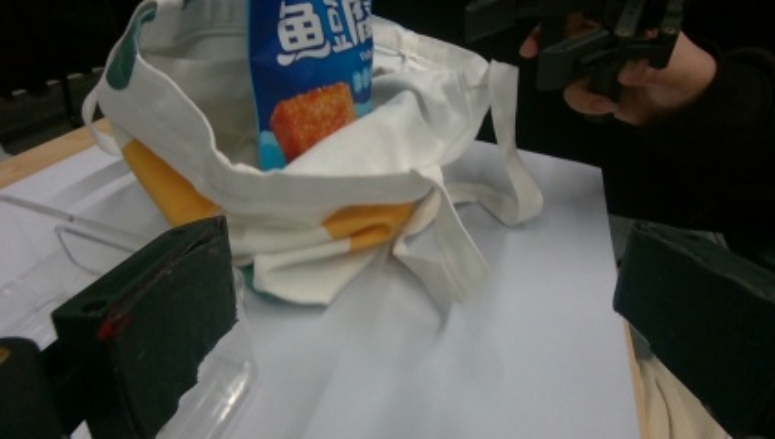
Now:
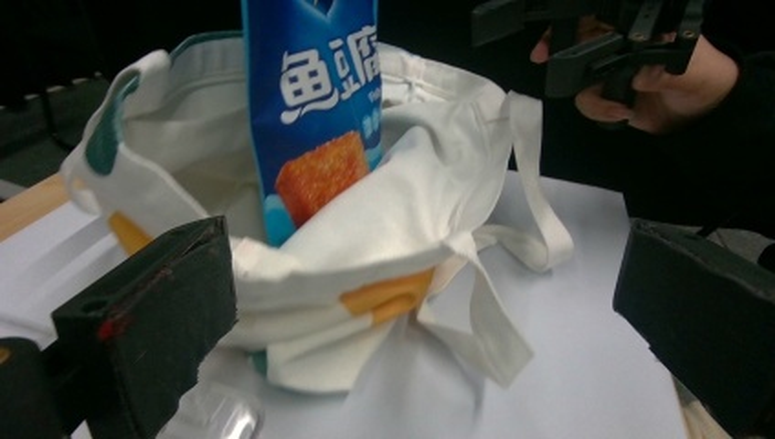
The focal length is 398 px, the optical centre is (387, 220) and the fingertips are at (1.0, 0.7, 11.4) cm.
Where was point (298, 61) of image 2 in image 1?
[294, 12]
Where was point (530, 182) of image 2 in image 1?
[506, 141]
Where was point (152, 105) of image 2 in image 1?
[166, 40]
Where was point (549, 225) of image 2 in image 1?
[520, 181]
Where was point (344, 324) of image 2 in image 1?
[324, 245]
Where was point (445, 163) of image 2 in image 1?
[428, 122]
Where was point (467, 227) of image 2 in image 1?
[437, 164]
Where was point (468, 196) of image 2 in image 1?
[446, 149]
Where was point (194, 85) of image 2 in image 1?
[204, 33]
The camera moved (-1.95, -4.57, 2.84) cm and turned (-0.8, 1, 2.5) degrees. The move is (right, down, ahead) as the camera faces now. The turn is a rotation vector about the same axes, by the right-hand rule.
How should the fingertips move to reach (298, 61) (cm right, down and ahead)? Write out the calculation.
Match in image 1: (294, 12)
Lens distortion: small
Without the rotation = (294, 12) rotated by (0.8, -1, -2.5) degrees = (277, 8)
Parallax in y = 8 - 61 = -53 px
Pixels from centre = 8 - 220 = -212 px
Depth = (focal length * move down - pixels from centre * move ahead) / parallax = (398 * (-4.57) - (-212) * 2.84) / (-53) = (-1818.86 - (-602.08)) / (-53) = -1216.78 / (-53) = 23.0 cm
Right of the camera = (x - centre x) * depth / focal length = (298 - 387) * 23.0 / 398 = -5.1 cm
Down from the camera = (y - centre y) * depth / focal length = (61 - 220) * 23.0 / 398 = -9.2 cm
From the fingertips = (right, down, depth) - fingertips = (-5.1, -9.2, 23.0) - (1.0, 0.7, 11.4) = (-6.1, -9.9, 11.6) cm
Would closing now pinch that exact spot? no
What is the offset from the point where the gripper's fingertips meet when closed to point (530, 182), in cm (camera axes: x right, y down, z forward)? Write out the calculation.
Match in image 1: (506, 141)
Lens distortion: small
Without the rotation = (506, 141) rotated by (0.8, -1, -2.5) degrees = (495, 131)
Parallax in y = 131 - 182 = -51 px
Pixels from centre = 131 - 220 = -89 px
Depth = (focal length * move down - pixels from centre * move ahead) / parallax = (398 * (-4.57) - (-89) * 2.84) / (-51) = (-1818.86 - (-252.76)) / (-51) = -1566.1 / (-51) = 30.7 cm
Right of the camera = (x - centre x) * depth / focal length = (530 - 387) * 30.7 / 398 = 11.0 cm
Down from the camera = (y - centre y) * depth / focal length = (182 - 220) * 30.7 / 398 = -2.9 cm
From the fingertips = (right, down, depth) - fingertips = (11.0, -2.9, 30.7) - (1.0, 0.7, 11.4) = (10.0, -3.6, 19.3) cm
Would closing now pinch that exact spot? no
